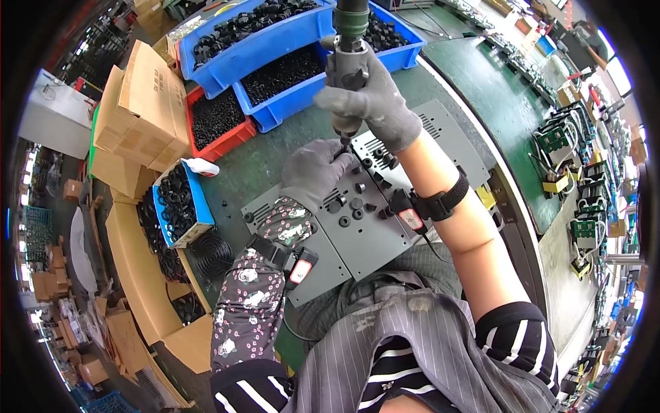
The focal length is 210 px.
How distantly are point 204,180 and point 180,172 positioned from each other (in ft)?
0.211

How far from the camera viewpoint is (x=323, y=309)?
1.502 ft

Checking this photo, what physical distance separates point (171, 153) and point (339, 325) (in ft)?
1.463

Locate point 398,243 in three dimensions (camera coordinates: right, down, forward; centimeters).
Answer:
(11.3, 5.2, 34.1)

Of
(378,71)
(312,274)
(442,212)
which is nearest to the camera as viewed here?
(378,71)

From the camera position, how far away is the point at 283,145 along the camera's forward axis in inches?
15.01

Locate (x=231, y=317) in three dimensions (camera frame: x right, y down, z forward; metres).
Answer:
(-0.133, 0.137, 0.232)

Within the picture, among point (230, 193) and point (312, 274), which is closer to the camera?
point (312, 274)

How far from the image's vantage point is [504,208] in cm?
40.6

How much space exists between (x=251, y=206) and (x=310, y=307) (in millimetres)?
277

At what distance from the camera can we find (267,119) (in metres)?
0.354

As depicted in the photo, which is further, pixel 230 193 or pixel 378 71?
pixel 230 193

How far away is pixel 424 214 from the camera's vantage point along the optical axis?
26.7cm

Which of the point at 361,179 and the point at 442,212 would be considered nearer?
the point at 442,212

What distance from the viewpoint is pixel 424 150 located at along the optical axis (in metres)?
0.212

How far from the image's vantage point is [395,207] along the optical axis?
11.22 inches

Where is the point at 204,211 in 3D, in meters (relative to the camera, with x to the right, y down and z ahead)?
(-0.244, -0.004, 0.355)

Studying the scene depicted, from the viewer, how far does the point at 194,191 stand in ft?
1.115

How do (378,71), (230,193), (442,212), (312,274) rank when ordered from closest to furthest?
(378,71) < (442,212) < (312,274) < (230,193)

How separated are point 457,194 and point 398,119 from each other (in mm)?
118

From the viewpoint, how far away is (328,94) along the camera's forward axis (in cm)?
16.3

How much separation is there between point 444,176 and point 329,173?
0.164m

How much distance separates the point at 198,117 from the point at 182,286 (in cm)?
59.1
